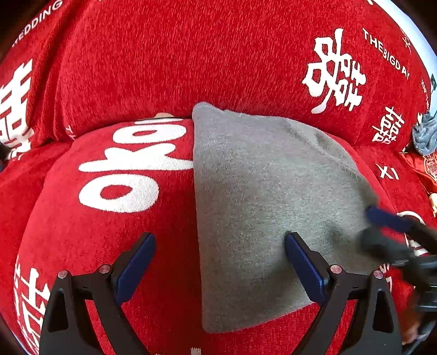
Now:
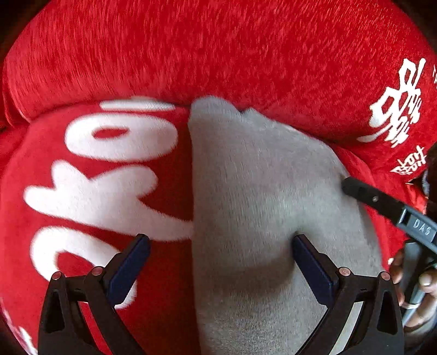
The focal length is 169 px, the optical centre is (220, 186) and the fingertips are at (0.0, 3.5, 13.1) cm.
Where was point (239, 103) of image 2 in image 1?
[219, 106]
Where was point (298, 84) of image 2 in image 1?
[246, 84]
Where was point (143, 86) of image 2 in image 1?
[164, 105]
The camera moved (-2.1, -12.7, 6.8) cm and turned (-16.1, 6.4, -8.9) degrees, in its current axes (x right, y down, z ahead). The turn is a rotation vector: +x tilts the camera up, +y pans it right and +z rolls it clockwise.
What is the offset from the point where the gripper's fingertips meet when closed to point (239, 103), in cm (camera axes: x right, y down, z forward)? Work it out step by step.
In image 1: (219, 106)
Lens distortion: too large to triangulate
Depth by eye ≈ 15.5 cm
Right of the camera ≈ 2.0 cm
Down from the camera ≈ -8.3 cm
Offset = (right, down, depth) − fingertips = (2.0, -8.3, 15.5) − (0.0, 3.5, 13.1) = (2.0, -11.8, 2.4) cm
Would closing now pinch that exact spot? no
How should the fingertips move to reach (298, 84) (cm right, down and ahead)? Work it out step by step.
In image 1: (246, 84)
Lens distortion: too large to triangulate
Depth by eye ≈ 12.0 cm
Right of the camera ≈ 7.1 cm
Down from the camera ≈ -9.2 cm
Offset = (right, down, depth) − fingertips = (7.1, -9.2, 12.0) − (0.0, 3.5, 13.1) = (7.1, -12.7, -1.1) cm
Would closing now pinch that exact spot? no
